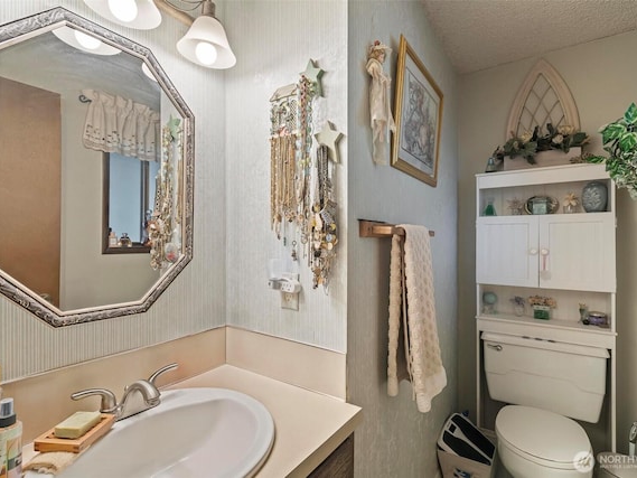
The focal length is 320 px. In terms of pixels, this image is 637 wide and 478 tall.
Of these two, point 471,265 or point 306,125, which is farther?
point 471,265

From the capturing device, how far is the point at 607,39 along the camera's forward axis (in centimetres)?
176

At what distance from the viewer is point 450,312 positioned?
195cm

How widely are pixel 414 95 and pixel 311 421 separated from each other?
1291mm

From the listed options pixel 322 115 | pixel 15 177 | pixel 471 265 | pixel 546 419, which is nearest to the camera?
pixel 15 177

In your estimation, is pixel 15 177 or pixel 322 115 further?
pixel 322 115

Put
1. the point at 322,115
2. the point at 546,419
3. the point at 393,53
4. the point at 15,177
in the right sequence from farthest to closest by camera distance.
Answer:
1. the point at 546,419
2. the point at 393,53
3. the point at 322,115
4. the point at 15,177

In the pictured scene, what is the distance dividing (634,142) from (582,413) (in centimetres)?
132

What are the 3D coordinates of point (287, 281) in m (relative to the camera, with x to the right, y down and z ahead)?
(-0.10, 0.14, 1.04)

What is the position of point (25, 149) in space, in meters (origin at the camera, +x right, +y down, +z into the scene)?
(-0.69, -0.21, 0.75)

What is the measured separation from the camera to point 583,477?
129 cm

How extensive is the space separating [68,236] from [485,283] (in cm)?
195

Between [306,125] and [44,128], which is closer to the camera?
[44,128]

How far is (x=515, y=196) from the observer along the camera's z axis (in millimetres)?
1964

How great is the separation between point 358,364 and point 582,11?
1957 mm

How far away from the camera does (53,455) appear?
66 cm

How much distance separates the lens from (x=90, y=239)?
868 millimetres

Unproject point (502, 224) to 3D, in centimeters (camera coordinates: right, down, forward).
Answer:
(104, -8, 181)

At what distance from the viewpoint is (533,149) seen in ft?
5.90

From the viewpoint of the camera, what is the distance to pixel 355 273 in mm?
981

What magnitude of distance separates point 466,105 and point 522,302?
52.1 inches

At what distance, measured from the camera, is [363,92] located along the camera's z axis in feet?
3.34

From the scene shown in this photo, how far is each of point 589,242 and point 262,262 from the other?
5.35 ft
